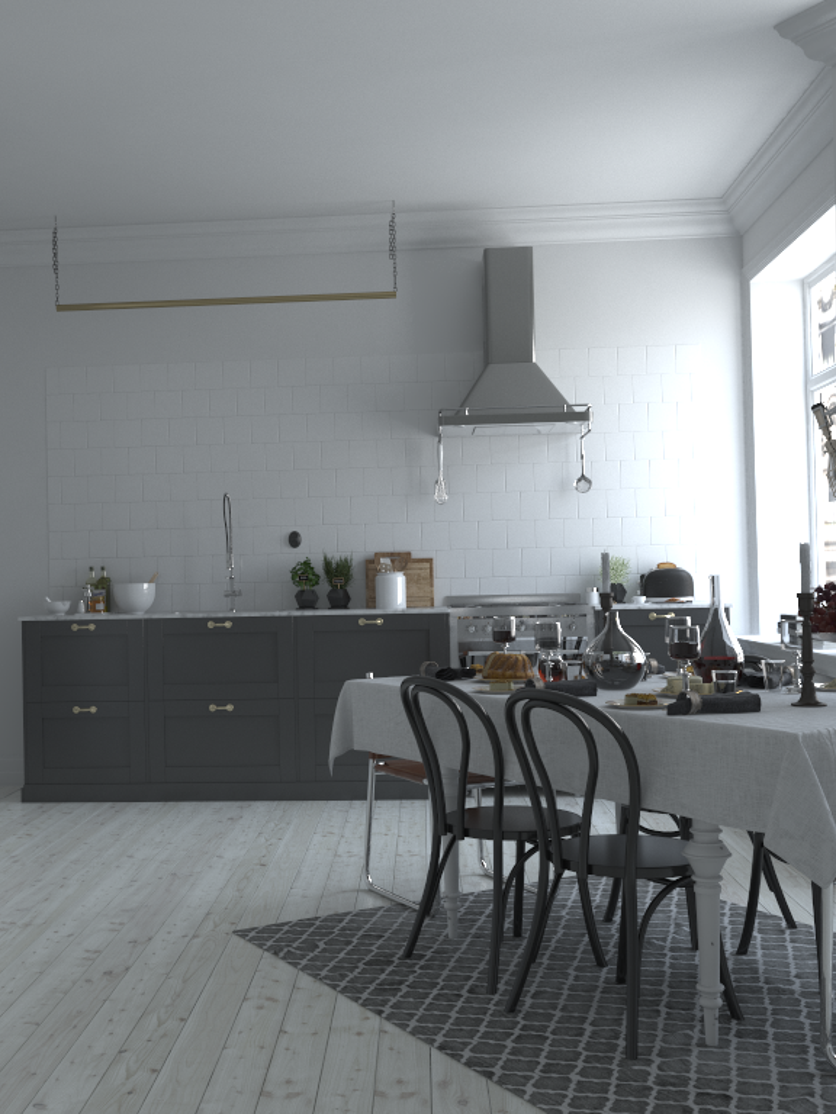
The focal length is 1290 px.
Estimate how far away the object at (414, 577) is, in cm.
761.5
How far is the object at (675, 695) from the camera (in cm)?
375.5
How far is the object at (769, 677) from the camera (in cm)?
402.6
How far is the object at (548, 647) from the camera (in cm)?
403.8
